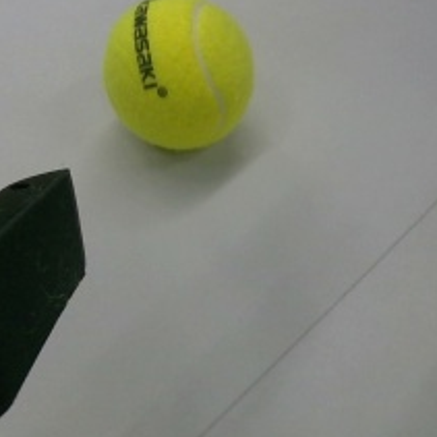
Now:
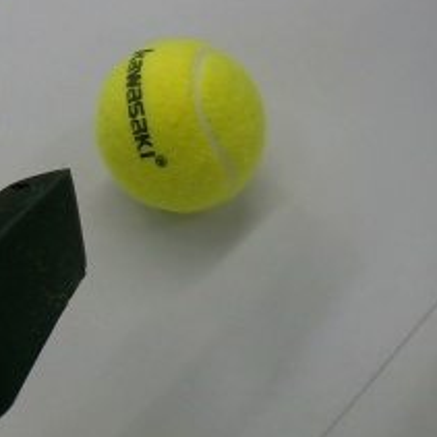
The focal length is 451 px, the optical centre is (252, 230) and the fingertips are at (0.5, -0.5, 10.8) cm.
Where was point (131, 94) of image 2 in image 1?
[138, 32]
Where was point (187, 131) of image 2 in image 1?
[186, 66]
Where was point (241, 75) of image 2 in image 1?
[234, 24]
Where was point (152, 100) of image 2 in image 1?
[156, 37]
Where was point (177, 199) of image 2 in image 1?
[174, 131]
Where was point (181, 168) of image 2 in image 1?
[179, 99]
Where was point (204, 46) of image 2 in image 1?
out of view
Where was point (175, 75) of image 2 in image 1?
[176, 17]
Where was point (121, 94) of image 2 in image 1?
[128, 33]
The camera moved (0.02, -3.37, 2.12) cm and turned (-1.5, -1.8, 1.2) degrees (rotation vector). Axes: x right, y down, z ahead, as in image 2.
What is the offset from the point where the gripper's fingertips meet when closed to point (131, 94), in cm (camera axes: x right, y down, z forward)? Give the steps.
Match in image 1: (138, 32)
Lens distortion: small
Corrected for the turn = (138, 32) rotated by (1.5, 1.8, -1.2) degrees = (147, 22)
Disparity in y = 22 - 94 = -72 px
Pixels from centre = 22 - 230 = -208 px
Depth = (focal length * move down - pixels from centre * move ahead) / disparity = (451 * (-3.37) - (-208) * 2.12) / (-72) = (-1519.87 - (-440.96)) / (-72) = -1078.91 / (-72) = 15.0 cm
Right of the camera = (x - centre x) * depth / focal length = (131 - 252) * 15.0 / 451 = -4.0 cm
Down from the camera = (y - centre y) * depth / focal length = (94 - 230) * 15.0 / 451 = -4.5 cm
From the fingertips = (right, down, depth) - fingertips = (-4.0, -4.5, 15.0) - (0.5, -0.5, 10.8) = (-4.5, -4.0, 4.2) cm
Would closing now pinch that exact spot? no
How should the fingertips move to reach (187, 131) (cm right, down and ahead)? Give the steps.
Match in image 1: (186, 66)
Lens distortion: small
Corrected for the turn = (186, 66) rotated by (1.5, 1.8, -1.2) degrees = (196, 55)
Disparity in y = 55 - 131 = -76 px
Pixels from centre = 55 - 230 = -175 px
Depth = (focal length * move down - pixels from centre * move ahead) / disparity = (451 * (-3.37) - (-175) * 2.12) / (-76) = (-1519.87 - (-371)) / (-76) = -1148.87 / (-76) = 15.1 cm
Right of the camera = (x - centre x) * depth / focal length = (187 - 252) * 15.1 / 451 = -2.2 cm
Down from the camera = (y - centre y) * depth / focal length = (131 - 230) * 15.1 / 451 = -3.3 cm
From the fingertips = (right, down, depth) - fingertips = (-2.2, -3.3, 15.1) - (0.5, -0.5, 10.8) = (-2.7, -2.8, 4.3) cm
Would closing now pinch that exact spot? no
